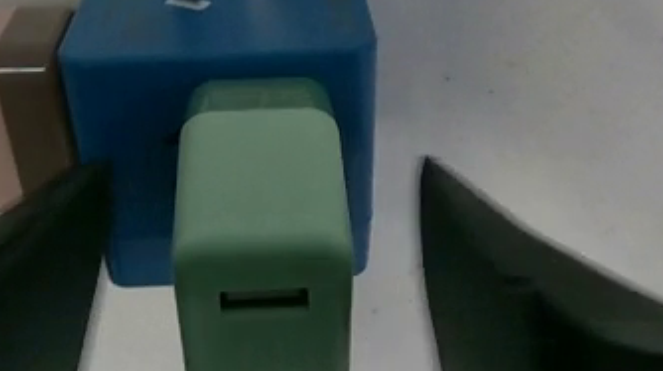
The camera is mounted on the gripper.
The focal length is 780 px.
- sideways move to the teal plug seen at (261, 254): 0.002 metres right
